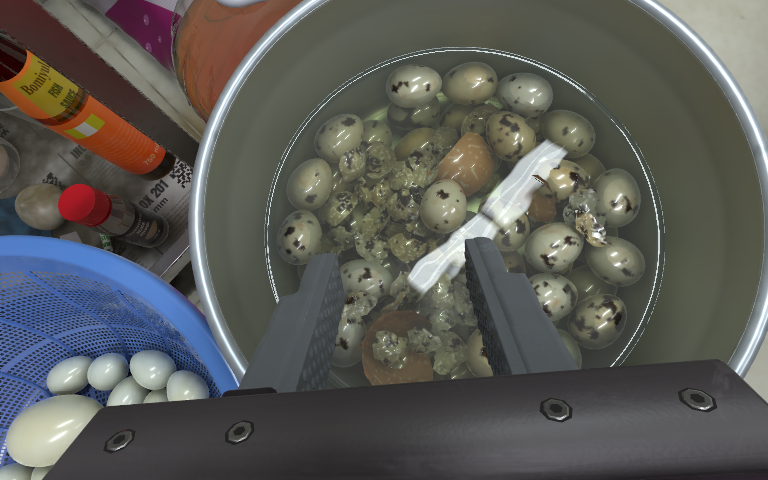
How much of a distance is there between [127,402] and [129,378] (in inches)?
0.63

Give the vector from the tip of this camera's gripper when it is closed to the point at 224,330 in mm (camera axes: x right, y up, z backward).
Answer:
(-71, -25, -8)

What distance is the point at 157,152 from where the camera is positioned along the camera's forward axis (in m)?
0.56

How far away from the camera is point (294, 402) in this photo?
2.93 inches

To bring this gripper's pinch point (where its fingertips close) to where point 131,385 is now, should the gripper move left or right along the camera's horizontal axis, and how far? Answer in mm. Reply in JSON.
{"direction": "left", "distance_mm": 171}

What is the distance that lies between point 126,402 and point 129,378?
1.6 centimetres

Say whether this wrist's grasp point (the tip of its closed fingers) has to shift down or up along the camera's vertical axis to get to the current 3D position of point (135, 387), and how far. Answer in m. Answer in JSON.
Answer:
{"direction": "down", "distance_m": 0.085}

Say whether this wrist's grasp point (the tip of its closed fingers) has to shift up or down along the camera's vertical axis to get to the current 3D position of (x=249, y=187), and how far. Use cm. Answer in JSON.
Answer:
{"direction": "up", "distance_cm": 3.8}

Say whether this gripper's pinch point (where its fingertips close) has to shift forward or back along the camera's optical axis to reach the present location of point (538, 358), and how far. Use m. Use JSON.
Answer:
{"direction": "back", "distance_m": 0.069}

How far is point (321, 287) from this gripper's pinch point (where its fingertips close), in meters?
0.04

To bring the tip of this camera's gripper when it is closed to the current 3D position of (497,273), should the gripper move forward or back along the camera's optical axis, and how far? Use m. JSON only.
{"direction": "back", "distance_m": 0.034}

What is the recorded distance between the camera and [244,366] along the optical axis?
16.8cm

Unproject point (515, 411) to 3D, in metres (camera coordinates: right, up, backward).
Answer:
(0.020, -0.027, -0.067)

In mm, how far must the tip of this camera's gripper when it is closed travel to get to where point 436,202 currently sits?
73

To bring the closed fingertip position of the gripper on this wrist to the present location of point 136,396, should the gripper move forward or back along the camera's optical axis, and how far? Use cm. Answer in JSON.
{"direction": "forward", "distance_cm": 11.3}

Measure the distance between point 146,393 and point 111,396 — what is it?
0.02 meters

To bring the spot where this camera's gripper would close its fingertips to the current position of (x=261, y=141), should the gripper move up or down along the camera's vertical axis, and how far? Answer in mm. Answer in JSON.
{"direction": "up", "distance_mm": 62}

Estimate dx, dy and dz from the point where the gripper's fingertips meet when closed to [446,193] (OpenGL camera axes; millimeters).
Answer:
(26, 36, -64)

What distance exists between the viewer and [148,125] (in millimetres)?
383

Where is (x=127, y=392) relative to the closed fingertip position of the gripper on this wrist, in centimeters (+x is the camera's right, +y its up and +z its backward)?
(-17.1, -8.7, -11.1)
